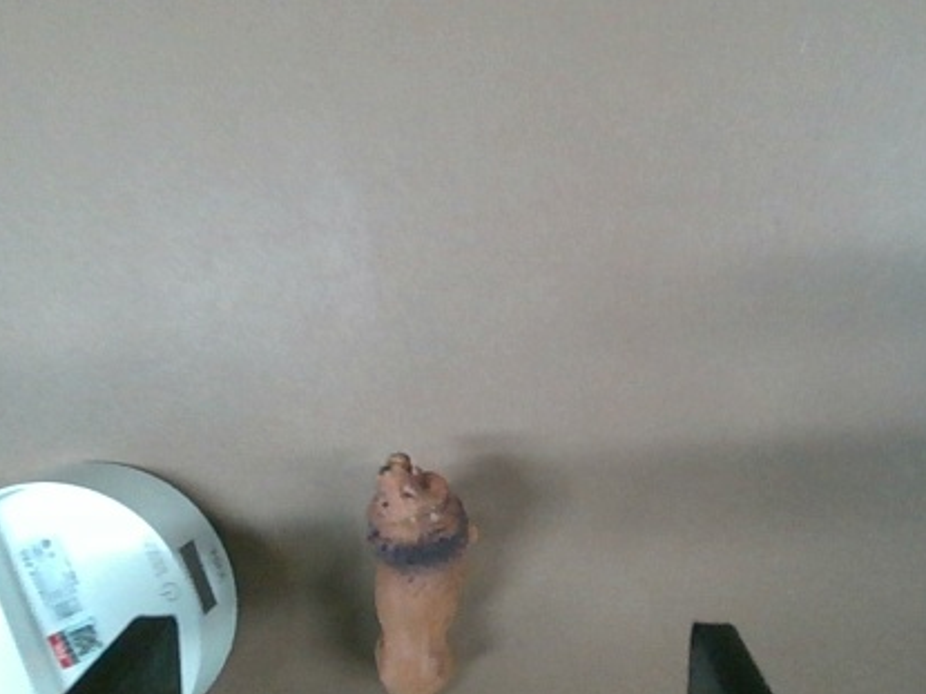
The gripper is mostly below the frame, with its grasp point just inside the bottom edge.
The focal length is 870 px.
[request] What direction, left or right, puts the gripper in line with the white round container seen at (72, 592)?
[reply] left
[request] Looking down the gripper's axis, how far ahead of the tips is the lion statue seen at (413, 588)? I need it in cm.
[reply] about 12.5cm
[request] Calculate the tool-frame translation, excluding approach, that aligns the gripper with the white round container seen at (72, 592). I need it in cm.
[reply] 14.9cm left / 4.5cm down
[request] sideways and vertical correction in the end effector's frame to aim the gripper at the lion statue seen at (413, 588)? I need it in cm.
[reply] 1.6cm left / 3.0cm down
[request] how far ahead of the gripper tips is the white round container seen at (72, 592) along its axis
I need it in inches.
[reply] about 6.2in
